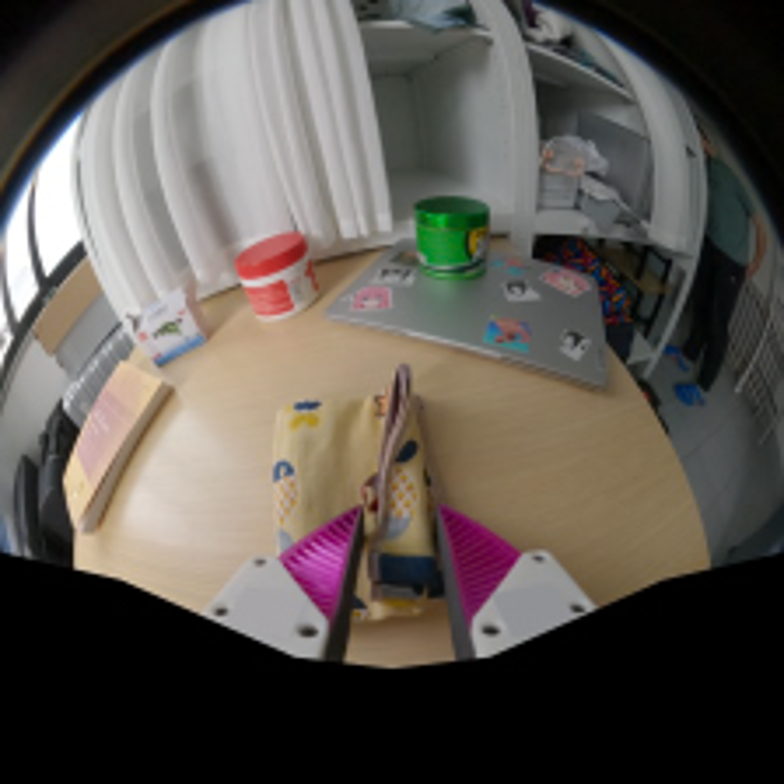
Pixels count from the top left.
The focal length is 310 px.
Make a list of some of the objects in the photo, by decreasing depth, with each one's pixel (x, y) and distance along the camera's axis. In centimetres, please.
1. small white box: [173, 327], 33.1 cm
2. white jar with red lid: [278, 278], 32.5 cm
3. green jar: [453, 232], 30.3 cm
4. silver laptop: [544, 316], 29.0 cm

